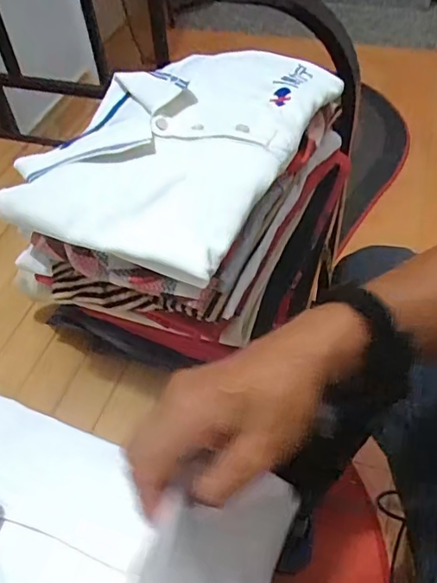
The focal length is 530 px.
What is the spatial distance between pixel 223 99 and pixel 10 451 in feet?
1.285

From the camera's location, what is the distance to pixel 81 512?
47.7cm

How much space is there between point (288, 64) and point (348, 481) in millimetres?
621

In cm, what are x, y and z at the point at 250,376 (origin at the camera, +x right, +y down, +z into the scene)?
(1.8, 4.9, 30.7)

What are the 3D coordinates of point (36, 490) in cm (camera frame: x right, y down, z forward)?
(-16.6, 18.2, 49.1)

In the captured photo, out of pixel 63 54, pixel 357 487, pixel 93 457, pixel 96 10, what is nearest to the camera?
pixel 93 457

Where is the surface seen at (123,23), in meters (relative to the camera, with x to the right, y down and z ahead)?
(-0.236, -0.667, 1.339)

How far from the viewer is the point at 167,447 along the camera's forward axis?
0.302m

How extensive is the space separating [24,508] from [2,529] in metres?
0.024

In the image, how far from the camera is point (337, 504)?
0.832 m

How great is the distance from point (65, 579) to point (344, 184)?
20.87 inches

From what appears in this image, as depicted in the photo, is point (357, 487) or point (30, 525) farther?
point (357, 487)

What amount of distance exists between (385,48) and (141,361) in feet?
5.680

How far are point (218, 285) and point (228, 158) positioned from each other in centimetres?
11.9

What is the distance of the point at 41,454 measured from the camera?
0.509 metres

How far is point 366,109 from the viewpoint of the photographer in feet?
4.074

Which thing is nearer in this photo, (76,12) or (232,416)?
(232,416)

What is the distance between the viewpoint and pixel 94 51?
147.0cm

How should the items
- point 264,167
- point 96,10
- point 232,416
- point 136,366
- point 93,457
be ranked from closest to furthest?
1. point 232,416
2. point 264,167
3. point 93,457
4. point 136,366
5. point 96,10

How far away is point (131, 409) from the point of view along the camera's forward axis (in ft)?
1.801

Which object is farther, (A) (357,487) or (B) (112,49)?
(B) (112,49)

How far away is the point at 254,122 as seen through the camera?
0.471 metres

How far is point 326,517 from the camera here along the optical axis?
82.9 centimetres
